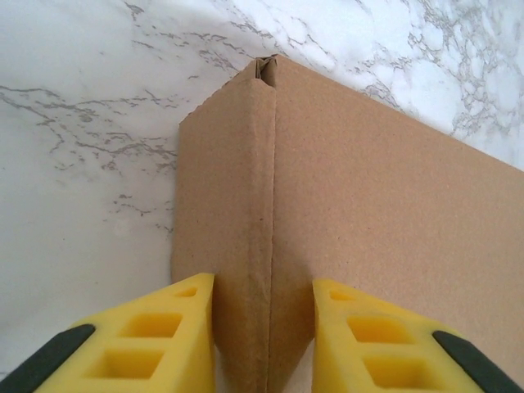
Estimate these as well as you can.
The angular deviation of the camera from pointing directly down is 37 deg.
